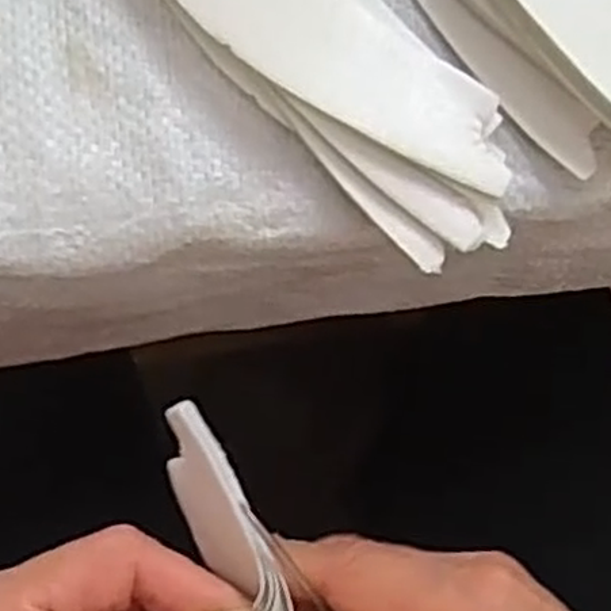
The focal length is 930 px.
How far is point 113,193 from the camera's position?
0.886 feet

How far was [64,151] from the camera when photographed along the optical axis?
27.1cm

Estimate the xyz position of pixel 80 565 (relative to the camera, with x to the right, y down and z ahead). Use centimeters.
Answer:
(-5.3, 6.1, 21.5)

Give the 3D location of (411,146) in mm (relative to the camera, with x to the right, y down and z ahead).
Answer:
(29, -43, 260)

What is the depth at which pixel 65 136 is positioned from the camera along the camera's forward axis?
0.889ft

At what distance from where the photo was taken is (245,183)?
27.2cm

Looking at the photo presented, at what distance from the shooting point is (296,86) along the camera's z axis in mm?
259

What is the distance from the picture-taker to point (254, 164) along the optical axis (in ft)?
0.894

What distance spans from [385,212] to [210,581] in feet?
0.364

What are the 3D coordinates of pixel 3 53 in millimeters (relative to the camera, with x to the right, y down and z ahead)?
(-86, -71, 274)

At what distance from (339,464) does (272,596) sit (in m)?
0.630

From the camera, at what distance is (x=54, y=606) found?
208mm

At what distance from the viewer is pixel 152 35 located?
10.87 inches

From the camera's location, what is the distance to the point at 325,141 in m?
0.262
